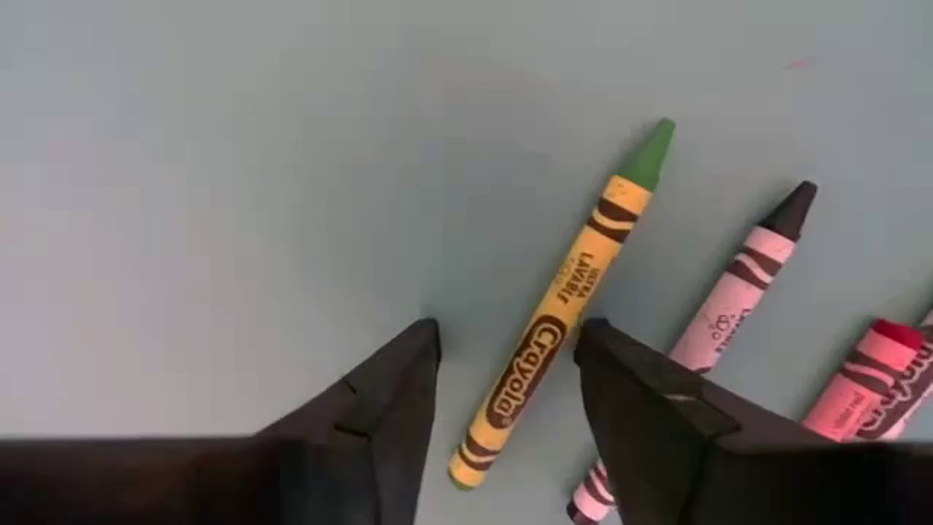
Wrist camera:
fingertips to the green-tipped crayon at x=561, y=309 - 0.017 m
